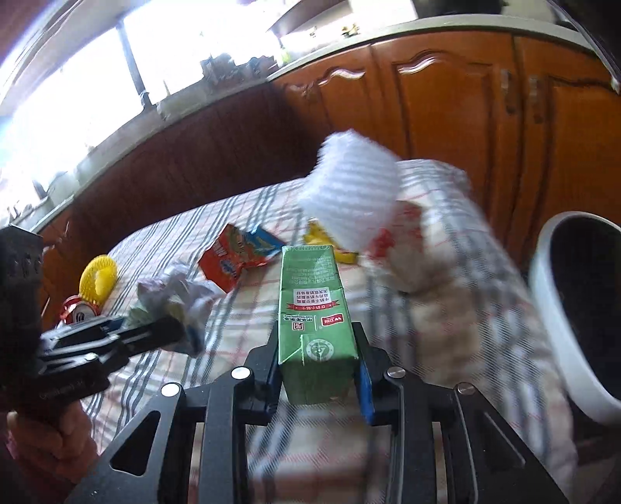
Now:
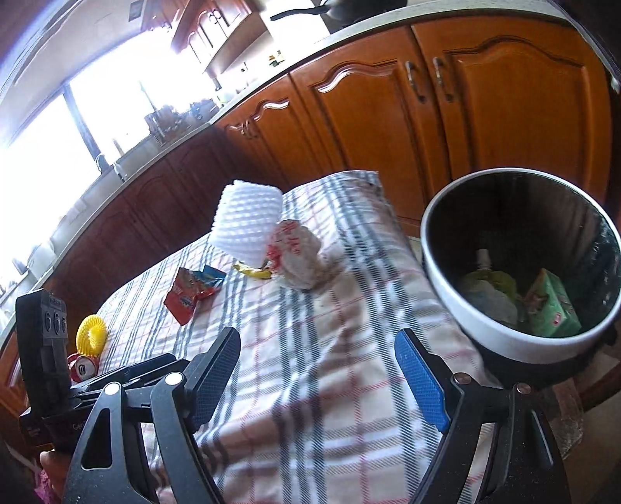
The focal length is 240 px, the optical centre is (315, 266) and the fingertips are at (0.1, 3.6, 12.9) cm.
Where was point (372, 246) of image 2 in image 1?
[492, 262]
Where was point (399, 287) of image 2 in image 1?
[519, 320]
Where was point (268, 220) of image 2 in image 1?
[386, 194]
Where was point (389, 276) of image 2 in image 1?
[509, 304]
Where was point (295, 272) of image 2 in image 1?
[405, 271]
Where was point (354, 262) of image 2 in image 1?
[468, 275]
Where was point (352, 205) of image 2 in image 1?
[458, 203]
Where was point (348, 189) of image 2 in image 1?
[446, 182]
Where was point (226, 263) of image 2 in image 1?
[285, 229]
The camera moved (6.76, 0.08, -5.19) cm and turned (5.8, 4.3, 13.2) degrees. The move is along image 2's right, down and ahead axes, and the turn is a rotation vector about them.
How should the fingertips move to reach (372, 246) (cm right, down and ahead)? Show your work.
Match in image 1: (492, 262)
Lens distortion: too large to triangulate
Estimated depth ~ 20.7 cm
Right of the camera = (x - centre x) * depth / focal length = (372 - 315) * 20.7 / 240 = 4.9 cm
Down from the camera = (y - centre y) * depth / focal length = (246 - 266) * 20.7 / 240 = -1.7 cm
From the fingertips = (right, down, depth) - fingertips = (4.9, -1.7, 20.7) - (0.1, 3.6, 12.9) = (4.8, -5.3, 7.8) cm
Between the fingers? no
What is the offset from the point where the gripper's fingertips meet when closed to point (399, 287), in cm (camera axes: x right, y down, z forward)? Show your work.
Match in image 1: (519, 320)
Lens distortion: too large to triangulate
Estimated depth ~ 17.0 cm
Right of the camera ~ 6.2 cm
Down from the camera ~ 1.6 cm
From the fingertips = (right, down, depth) - fingertips = (6.2, 1.6, 17.0) - (0.1, 3.6, 12.9) = (6.1, -2.0, 4.1) cm
Between the fingers? no
